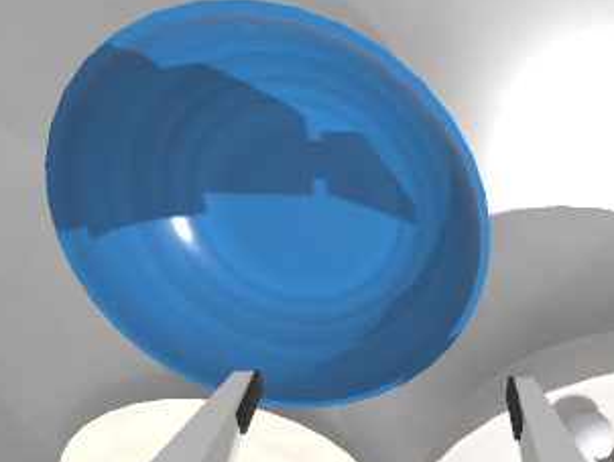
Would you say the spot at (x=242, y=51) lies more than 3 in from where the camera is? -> yes
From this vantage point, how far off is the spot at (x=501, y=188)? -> 17.9 cm from the camera.
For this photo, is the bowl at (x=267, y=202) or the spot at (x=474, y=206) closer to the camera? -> I'd say the spot at (x=474, y=206).
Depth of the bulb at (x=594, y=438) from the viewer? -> Roughly 18.9 cm from the viewpoint.
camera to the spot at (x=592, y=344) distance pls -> Close to 14.6 cm.
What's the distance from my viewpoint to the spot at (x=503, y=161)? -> Maybe 17.5 cm.
